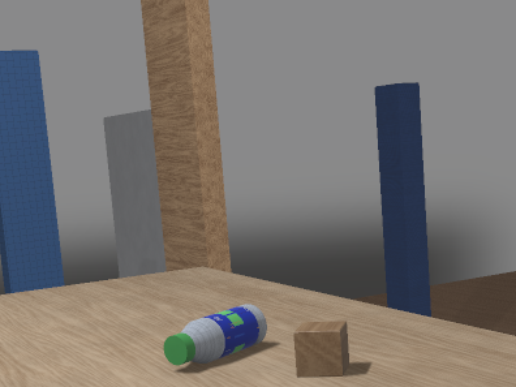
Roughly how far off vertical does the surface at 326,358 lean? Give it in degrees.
0
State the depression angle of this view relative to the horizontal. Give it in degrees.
3
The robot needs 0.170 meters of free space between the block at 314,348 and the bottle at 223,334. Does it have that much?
no
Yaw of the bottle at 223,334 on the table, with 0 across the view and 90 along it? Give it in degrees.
54
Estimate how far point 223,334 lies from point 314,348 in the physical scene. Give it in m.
0.124
